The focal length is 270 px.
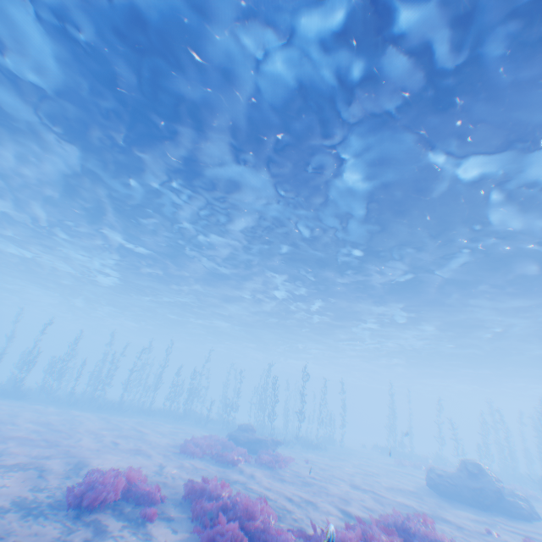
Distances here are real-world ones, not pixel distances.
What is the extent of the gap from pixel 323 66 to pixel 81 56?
8.19m

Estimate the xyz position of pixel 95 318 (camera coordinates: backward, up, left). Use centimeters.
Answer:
(-5450, -962, 3534)

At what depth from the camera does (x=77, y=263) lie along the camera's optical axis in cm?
2758

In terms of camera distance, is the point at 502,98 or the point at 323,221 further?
the point at 323,221

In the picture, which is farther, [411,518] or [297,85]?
[411,518]

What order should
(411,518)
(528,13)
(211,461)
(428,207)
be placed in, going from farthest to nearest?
(211,461), (428,207), (411,518), (528,13)

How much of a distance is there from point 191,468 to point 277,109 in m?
15.7

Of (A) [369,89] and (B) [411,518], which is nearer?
(A) [369,89]

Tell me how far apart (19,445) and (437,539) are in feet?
52.0

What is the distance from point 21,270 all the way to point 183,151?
1334 inches

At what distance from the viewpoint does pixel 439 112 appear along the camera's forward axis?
29.5 ft

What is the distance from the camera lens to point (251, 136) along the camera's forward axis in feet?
36.0

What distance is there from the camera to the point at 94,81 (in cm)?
997

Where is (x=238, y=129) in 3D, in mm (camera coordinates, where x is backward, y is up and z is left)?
(-10789, 5614, 1298)

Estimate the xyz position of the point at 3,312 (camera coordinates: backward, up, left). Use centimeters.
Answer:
(-6688, -1014, 6593)

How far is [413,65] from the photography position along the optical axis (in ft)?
26.1

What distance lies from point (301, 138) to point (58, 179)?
14307mm

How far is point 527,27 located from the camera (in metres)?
6.84

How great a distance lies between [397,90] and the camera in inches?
338

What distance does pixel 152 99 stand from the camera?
1022cm

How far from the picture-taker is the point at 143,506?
25.9ft

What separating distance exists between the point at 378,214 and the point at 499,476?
32558 millimetres

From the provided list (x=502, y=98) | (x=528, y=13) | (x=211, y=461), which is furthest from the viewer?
(x=211, y=461)
